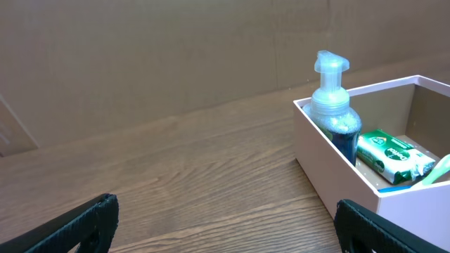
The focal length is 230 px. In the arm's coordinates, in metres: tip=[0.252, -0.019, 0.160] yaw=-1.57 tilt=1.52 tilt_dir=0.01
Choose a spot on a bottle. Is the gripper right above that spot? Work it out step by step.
Bottle: at (328, 111)
Where the gripper would land: below the picture
Gap right in the picture ~ 0.110 m
Gap up in the picture ~ 0.171 m
Picture right, in the arm's axes = (cos(yaw), sin(yaw)) = (cos(-1.57), sin(-1.57)) = (0.001, -1.000)
Picture up, in the arm's axes = (-sin(yaw), cos(yaw)) = (1.000, 0.001)
Move = gap right * picture right + gap up * picture up = 0.110 * (0.001, -1.000) + 0.171 * (1.000, 0.001) = (0.171, -0.110) m
Target = tip + move = (0.252, -0.019) + (0.171, -0.110) = (0.423, -0.129) m
Length of the move = sqrt(0.171**2 + (-0.110)**2) = 0.203 m
Lined up (within 0.02 m)? 0.203 >= 0.02, so no
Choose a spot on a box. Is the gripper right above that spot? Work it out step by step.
Box: at (401, 105)
Where the gripper would land: below the picture
Gap right in the picture ~ 0.249 m
Gap up in the picture ~ 0.247 m
Picture right, in the arm's axes = (cos(yaw), sin(yaw)) = (cos(-1.57), sin(-1.57)) = (0.001, -1.000)
Picture up, in the arm's axes = (-sin(yaw), cos(yaw)) = (1.000, 0.001)
Move = gap right * picture right + gap up * picture up = 0.249 * (0.001, -1.000) + 0.247 * (1.000, 0.001) = (0.247, -0.249) m
Target = tip + move = (0.252, -0.019) + (0.247, -0.249) = (0.499, -0.268) m
Length of the move = sqrt(0.247**2 + (-0.249)**2) = 0.351 m
Lined up (within 0.02 m)? 0.351 >= 0.02, so no
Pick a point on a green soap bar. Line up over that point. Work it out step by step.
Green soap bar: at (392, 157)
Where the gripper would land: below the picture
Gap right in the picture ~ 0.196 m
Gap up in the picture ~ 0.173 m
Picture right, in the arm's axes = (cos(yaw), sin(yaw)) = (cos(-1.57), sin(-1.57)) = (0.001, -1.000)
Picture up, in the arm's axes = (-sin(yaw), cos(yaw)) = (1.000, 0.001)
Move = gap right * picture right + gap up * picture up = 0.196 * (0.001, -1.000) + 0.173 * (1.000, 0.001) = (0.173, -0.196) m
Target = tip + move = (0.252, -0.019) + (0.173, -0.196) = (0.425, -0.215) m
Length of the move = sqrt(0.173**2 + (-0.196)**2) = 0.261 m
Already lined up (within 0.02 m)? 0.261 >= 0.02, so no
